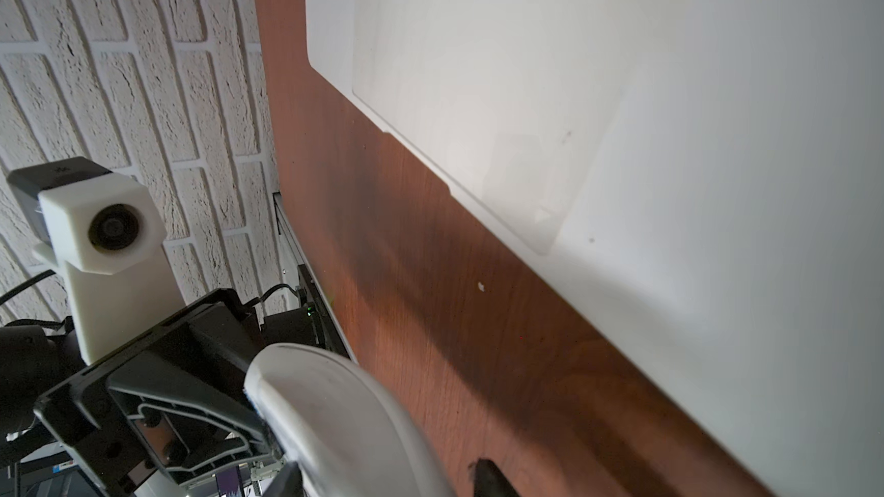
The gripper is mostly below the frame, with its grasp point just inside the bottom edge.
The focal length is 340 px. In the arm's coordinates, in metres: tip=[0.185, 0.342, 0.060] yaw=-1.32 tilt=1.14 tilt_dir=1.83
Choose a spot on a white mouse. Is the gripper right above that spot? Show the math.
White mouse: at (357, 451)
Spot straight below the gripper: (531, 421)
Offset right in the picture ≈ -0.003 m
Offset up in the picture ≈ 0.014 m (measured parallel to the ground, though from here the point appears below the landing spot)
Picture right, in the arm's axes = (cos(yaw), sin(yaw)) = (cos(-1.32), sin(-1.32)) = (0.248, -0.969)
Picture up, in the arm's axes = (-sin(yaw), cos(yaw)) = (0.969, 0.248)
Move = offset right · picture right + offset up · picture up = -0.003 · (0.248, -0.969) + 0.014 · (0.969, 0.248) = (0.013, 0.006) m
New position = tip + move = (0.185, 0.342) + (0.013, 0.006) = (0.198, 0.348) m
Distance to move = √(0.013² + 0.006²) = 0.014 m
Lined up (within 0.02 m)? 0.014 < 0.02, so yes
